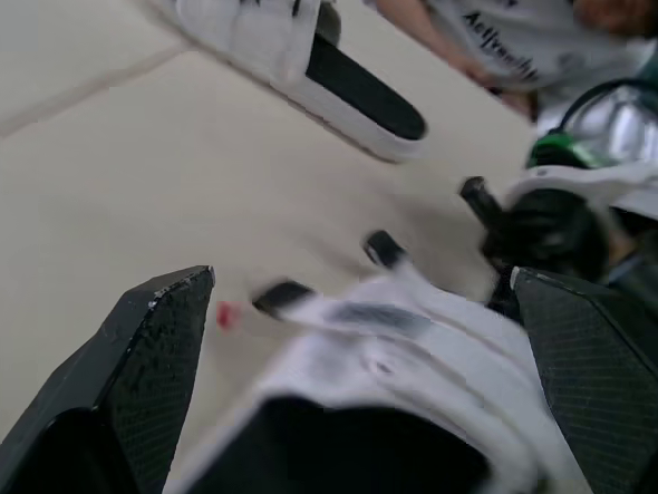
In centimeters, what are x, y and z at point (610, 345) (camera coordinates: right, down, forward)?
(4.4, 1.5, 6.9)

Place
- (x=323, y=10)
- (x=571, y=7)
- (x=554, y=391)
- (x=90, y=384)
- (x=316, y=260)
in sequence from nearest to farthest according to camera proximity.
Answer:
(x=90, y=384)
(x=554, y=391)
(x=316, y=260)
(x=323, y=10)
(x=571, y=7)

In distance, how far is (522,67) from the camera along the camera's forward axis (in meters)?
0.895

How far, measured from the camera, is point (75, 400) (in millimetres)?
56

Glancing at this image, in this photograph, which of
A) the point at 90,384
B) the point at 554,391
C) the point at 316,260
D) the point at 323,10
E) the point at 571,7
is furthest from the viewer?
the point at 571,7

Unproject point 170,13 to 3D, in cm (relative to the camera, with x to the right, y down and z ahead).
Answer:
(-10.7, -15.7, 29.3)

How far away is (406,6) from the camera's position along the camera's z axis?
0.875 m

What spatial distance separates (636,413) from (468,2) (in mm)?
979

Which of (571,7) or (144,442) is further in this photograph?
(571,7)

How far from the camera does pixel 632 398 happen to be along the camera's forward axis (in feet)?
0.207

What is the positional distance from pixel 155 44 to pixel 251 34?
0.216 feet

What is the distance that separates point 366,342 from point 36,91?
0.190 m

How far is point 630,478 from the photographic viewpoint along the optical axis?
0.209 ft

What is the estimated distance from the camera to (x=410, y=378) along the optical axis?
5.84 inches

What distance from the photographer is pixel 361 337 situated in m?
0.163

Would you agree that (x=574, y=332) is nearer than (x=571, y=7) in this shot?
Yes

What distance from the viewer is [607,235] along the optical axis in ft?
0.727

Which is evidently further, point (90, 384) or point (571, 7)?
point (571, 7)

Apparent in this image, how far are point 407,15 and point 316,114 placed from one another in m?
0.690

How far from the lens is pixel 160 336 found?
7.1 centimetres

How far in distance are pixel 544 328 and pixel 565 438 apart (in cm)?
2.1

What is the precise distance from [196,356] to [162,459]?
0.075ft

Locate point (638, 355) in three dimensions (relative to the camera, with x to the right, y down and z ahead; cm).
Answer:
(4.5, 1.6, 6.3)
